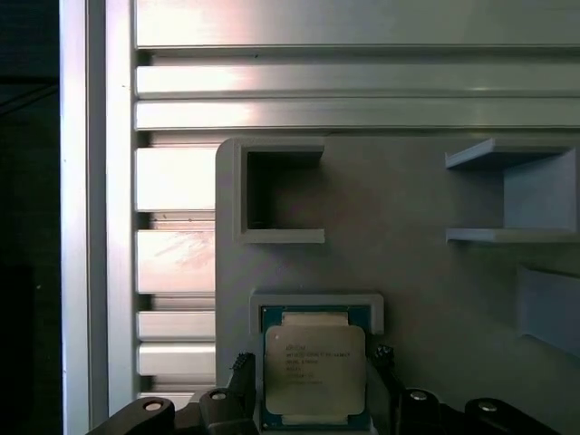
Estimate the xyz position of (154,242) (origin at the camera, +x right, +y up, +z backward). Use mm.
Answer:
(-65, -10, -175)

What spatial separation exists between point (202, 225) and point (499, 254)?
0.466 ft

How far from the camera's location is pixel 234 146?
13.1cm

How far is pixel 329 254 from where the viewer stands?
6.61 inches

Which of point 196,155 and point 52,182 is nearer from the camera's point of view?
point 196,155

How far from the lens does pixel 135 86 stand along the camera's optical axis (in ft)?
0.575

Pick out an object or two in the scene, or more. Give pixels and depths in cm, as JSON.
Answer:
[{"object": "cpu", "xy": [315, 367], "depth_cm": 15.1}]

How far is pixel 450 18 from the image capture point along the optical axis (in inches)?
6.78

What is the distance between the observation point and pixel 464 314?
16.7 centimetres

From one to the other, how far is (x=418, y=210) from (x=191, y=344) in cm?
12.7

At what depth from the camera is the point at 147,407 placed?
0.100 metres

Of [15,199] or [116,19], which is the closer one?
[116,19]

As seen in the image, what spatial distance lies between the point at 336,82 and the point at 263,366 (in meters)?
0.136

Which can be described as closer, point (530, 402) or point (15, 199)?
point (530, 402)

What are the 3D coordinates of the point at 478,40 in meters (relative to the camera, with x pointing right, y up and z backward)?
(0.092, 0.088, -0.172)

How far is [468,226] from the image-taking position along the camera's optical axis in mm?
167

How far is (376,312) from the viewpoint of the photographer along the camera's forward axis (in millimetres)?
155

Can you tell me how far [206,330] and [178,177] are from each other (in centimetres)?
7.6
